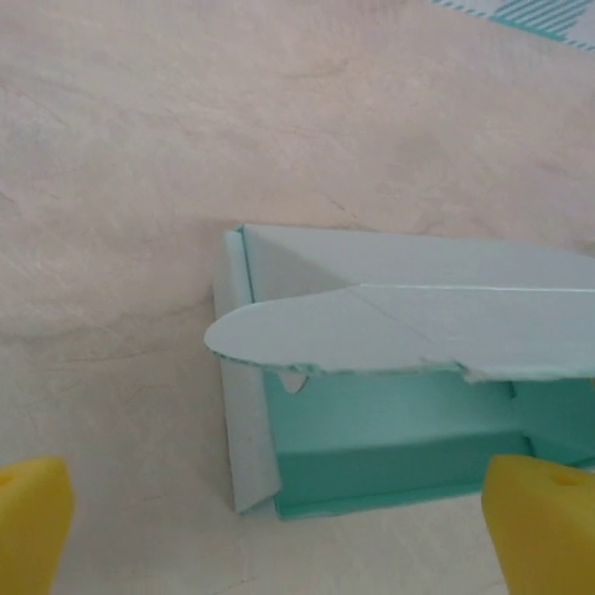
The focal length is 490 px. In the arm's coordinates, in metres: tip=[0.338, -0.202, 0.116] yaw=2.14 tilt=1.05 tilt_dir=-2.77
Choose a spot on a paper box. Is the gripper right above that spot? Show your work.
Paper box: at (339, 430)
Going straight down, the gripper lands at: (189, 539)
Offset right in the picture ≈ 0.059 m
Offset up in the picture ≈ 0.043 m
Picture right, in the arm's axes = (cos(yaw), sin(yaw)) = (cos(2.14), sin(2.14)) = (-0.539, 0.842)
Picture up, in the arm's axes = (-sin(yaw), cos(yaw)) = (-0.842, -0.539)
Move = offset right × picture right + offset up × picture up = 0.059 × (-0.539, 0.842) + 0.043 × (-0.842, -0.539) = (-0.068, 0.027) m
Target = tip + move = (0.338, -0.202) + (-0.068, 0.027) = (0.270, -0.175) m
Distance to move = √((-0.068)² + 0.027²) = 0.073 m
Lined up (within 0.02 m)? 0.073 ≥ 0.02, so no
